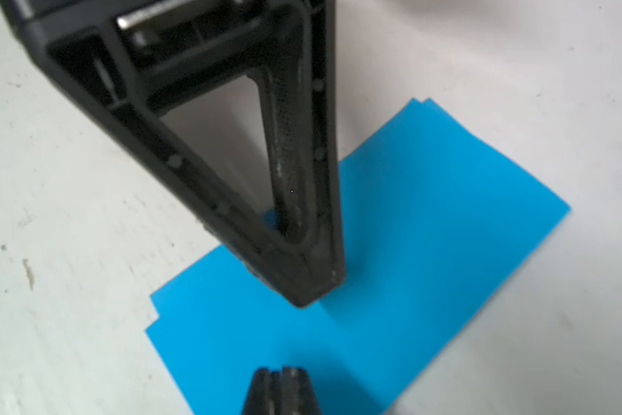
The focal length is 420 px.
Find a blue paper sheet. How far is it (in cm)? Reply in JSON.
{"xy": [446, 216], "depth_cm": 13.3}
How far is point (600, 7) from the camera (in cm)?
18.0
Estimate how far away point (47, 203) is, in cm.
14.2
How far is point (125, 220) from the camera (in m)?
0.138
